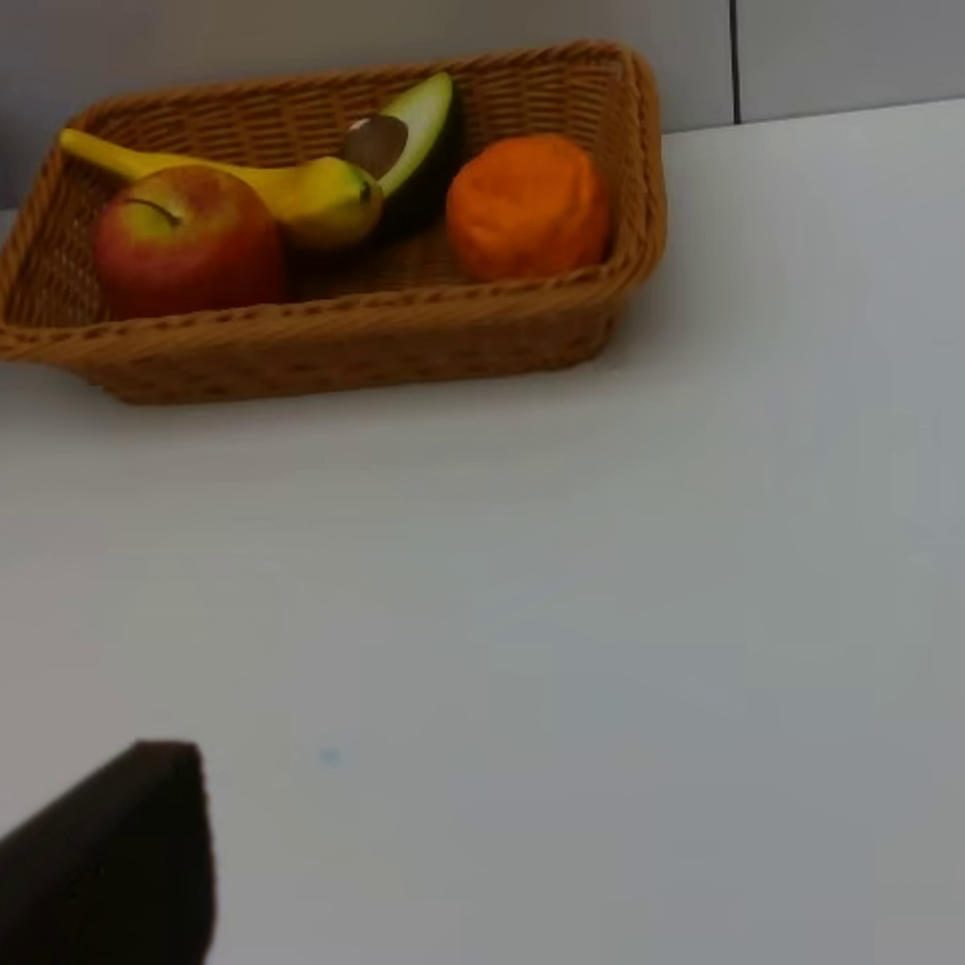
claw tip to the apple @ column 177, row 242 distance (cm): 44.3
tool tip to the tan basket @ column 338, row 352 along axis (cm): 39.7
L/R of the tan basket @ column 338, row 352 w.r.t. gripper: left
